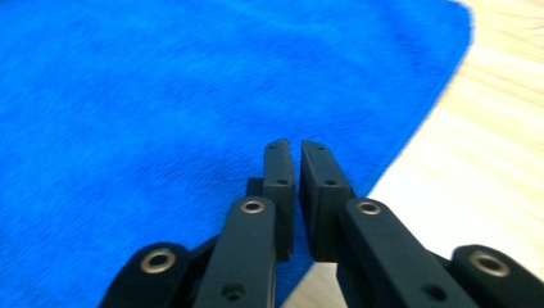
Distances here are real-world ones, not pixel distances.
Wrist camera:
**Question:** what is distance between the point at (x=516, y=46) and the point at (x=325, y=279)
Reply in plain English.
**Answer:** Approximately 186 millimeters.

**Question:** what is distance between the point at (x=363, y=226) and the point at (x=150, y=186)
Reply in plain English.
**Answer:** Approximately 100 millimeters.

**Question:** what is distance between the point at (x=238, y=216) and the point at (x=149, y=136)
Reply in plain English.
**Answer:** Approximately 92 millimeters.

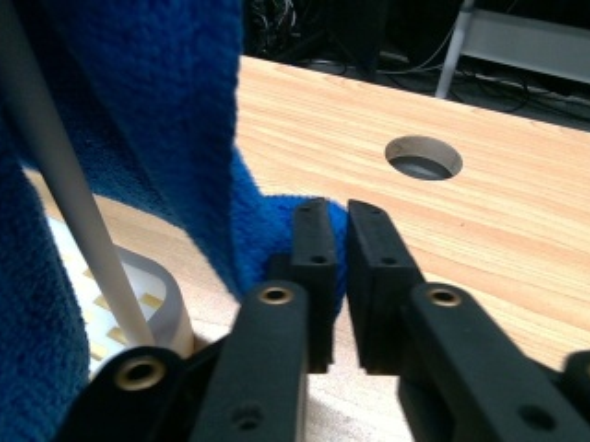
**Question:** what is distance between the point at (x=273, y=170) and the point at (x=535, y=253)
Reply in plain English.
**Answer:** Approximately 152 millimeters.

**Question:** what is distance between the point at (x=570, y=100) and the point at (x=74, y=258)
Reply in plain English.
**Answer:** Approximately 1990 millimeters.

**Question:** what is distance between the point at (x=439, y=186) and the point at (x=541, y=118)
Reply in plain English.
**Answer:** Approximately 1618 millimeters.

